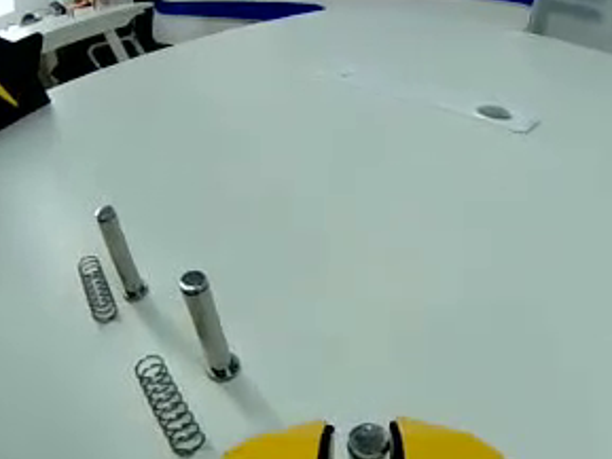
The z-distance from the camera to pixel (411, 115) is 44 cm.
Pixel (320, 328) is at a depth of 22 cm.
Between pixel (409, 246) and pixel (320, 328), the distance is 8 cm.
